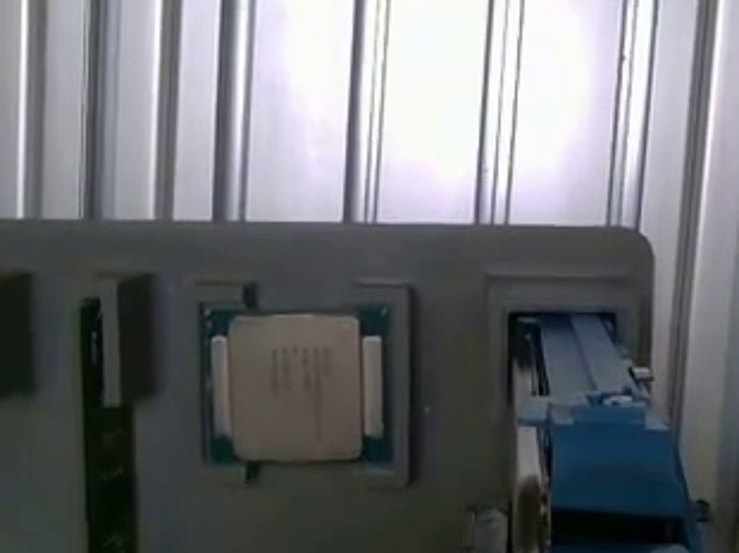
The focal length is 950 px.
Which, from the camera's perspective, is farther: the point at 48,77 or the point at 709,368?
the point at 48,77

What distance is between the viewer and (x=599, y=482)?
0.134m

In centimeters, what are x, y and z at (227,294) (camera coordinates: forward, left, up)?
(27.7, 3.9, -0.5)

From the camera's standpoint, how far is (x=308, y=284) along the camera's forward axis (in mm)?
279

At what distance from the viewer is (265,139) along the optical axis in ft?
0.942

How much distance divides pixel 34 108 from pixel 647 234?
0.612 feet

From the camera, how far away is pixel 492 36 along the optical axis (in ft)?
0.902

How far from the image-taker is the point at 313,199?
28.6 cm

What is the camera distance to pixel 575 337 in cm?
20.7

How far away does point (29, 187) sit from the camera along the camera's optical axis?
0.986 ft

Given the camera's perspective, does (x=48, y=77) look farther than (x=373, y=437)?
Yes

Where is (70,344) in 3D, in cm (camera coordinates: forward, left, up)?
(27.0, 8.0, -1.8)

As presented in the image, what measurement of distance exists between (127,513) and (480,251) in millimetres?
131

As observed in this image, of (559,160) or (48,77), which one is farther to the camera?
(48,77)

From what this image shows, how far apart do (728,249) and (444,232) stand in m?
0.085

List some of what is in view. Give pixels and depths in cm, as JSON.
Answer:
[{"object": "green memory stick", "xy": [108, 492], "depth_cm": 28.5}]

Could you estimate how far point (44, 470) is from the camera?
0.990 feet

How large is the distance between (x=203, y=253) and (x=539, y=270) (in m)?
0.098
